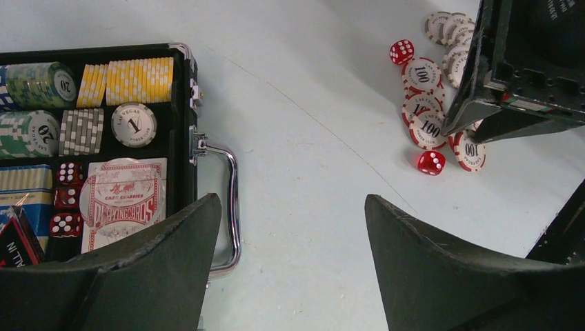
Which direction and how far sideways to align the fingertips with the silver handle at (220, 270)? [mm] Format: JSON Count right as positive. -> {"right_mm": -57}
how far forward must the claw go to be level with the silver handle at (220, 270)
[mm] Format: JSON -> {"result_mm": 6}
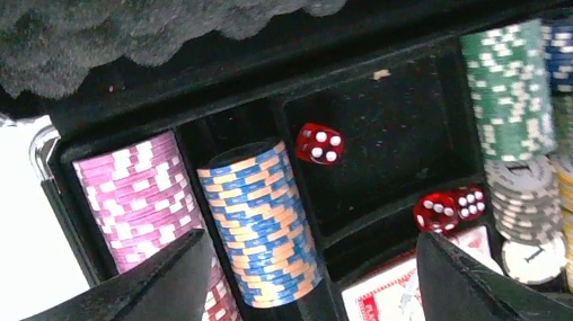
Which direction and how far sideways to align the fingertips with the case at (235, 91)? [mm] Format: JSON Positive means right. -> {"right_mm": -30}
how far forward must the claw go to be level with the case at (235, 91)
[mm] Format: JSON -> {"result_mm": 71}
